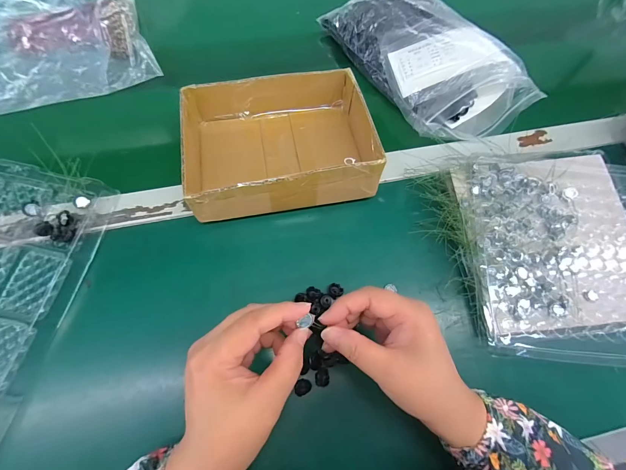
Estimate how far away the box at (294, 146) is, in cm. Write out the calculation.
Endpoints: (180, 156), (378, 133)
Real size ≈ 23.0 cm
Size in pixels = √((378 − 180)² + (156 − 133)²) = 199 px
Focal length ≈ 300 px
Depth = focal length × real size / size in pixels = 300 × 23.0 / 199 = 34.7 cm
